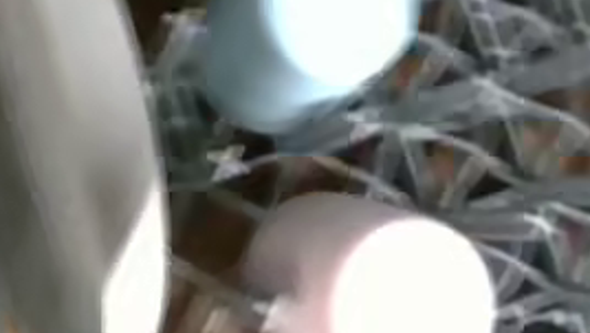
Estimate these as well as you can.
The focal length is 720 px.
hey which is further back, the point at (496, 270) or the point at (395, 303)
the point at (496, 270)
Give the depth of the point at (130, 259) relative to the camera. Roughly is fine.
152 mm
What depth does the camera see the pink cup at pixel (381, 294) at? Roughly is fine.
248 mm
The blue cup at pixel (315, 18) — depth? Roughly is fine.
246 mm
